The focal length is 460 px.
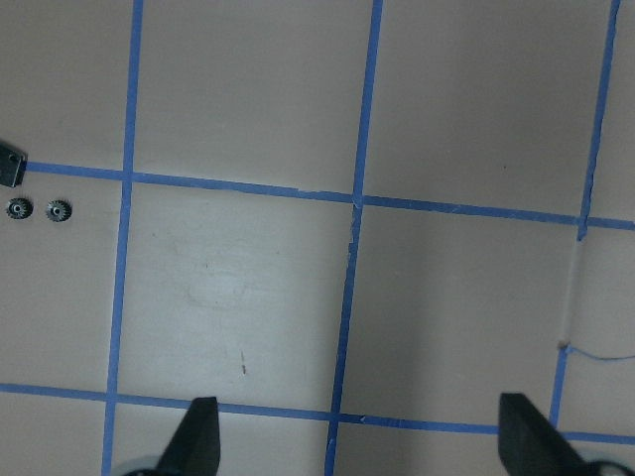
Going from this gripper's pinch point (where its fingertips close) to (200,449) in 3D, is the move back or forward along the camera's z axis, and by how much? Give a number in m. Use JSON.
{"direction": "back", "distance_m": 0.036}

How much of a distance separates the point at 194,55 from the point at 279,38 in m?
0.088

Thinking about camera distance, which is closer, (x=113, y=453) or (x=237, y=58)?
(x=237, y=58)

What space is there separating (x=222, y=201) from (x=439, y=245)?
0.766 ft

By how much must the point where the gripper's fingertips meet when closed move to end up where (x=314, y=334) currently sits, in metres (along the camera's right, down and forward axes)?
(-0.019, 0.045, 0.336)

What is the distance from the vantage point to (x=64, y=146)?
47.4 cm

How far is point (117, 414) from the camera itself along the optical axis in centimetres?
49.8

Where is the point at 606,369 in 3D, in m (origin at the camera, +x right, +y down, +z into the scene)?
(0.317, 0.143, 0.507)

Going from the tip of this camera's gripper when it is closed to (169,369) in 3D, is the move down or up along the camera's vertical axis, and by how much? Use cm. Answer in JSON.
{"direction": "down", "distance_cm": 8.2}

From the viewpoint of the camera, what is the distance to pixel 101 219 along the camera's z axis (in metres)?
0.481

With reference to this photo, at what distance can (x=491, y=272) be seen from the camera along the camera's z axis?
49.5 centimetres

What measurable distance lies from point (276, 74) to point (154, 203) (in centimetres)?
18.4

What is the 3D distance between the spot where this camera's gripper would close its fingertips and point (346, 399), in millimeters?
362

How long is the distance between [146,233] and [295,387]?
0.750 feet

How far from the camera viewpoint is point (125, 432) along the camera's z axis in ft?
1.639

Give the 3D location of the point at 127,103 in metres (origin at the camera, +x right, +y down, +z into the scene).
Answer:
(-0.197, -0.140, 0.471)

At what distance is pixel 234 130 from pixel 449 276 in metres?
0.275

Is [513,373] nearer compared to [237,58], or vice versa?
[237,58]

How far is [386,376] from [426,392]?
0.048 meters

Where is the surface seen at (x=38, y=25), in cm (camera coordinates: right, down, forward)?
(-28.5, -21.8, 46.3)

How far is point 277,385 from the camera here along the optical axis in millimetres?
499

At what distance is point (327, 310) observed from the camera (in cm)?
49.4

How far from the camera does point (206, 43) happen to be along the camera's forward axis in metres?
0.468

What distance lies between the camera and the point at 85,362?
1.615 ft
